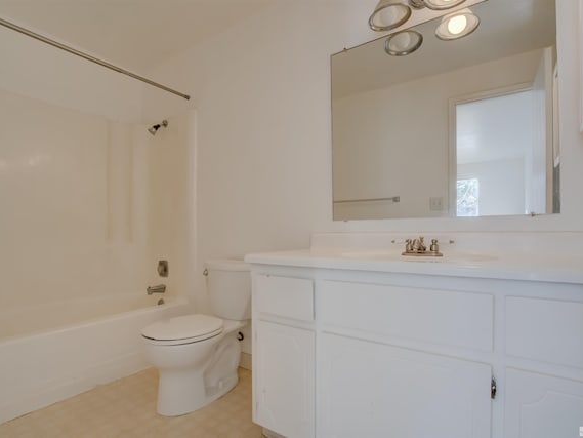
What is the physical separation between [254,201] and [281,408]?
121cm

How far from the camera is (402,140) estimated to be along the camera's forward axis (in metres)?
1.52

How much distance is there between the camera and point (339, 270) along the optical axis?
1075 millimetres

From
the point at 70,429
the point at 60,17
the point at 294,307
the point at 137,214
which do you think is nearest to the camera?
the point at 294,307

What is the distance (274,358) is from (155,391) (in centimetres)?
97

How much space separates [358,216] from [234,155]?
102 centimetres

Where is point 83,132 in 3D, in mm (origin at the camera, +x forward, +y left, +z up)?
(2367, 1642, 680)

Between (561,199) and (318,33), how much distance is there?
57.4 inches

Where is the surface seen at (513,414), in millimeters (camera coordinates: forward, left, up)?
(790, -591, -520)

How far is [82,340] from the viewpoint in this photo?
1735 millimetres

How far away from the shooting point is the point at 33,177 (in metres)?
2.11

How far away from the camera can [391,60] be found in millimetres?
1536

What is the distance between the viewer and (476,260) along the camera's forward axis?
1.03 metres

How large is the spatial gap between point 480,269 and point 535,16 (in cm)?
113

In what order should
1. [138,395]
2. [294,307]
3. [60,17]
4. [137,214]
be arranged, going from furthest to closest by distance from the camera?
[137,214], [60,17], [138,395], [294,307]

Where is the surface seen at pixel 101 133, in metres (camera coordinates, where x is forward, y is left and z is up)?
(2.47, 1.56, 0.70)

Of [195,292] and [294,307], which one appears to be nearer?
[294,307]

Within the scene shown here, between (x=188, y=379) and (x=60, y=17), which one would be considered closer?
(x=188, y=379)

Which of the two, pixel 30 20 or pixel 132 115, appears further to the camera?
pixel 132 115

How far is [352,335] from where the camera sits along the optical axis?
3.41ft

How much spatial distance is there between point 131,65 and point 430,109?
2.57 m

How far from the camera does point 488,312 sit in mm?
821

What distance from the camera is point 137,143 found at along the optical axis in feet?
8.67
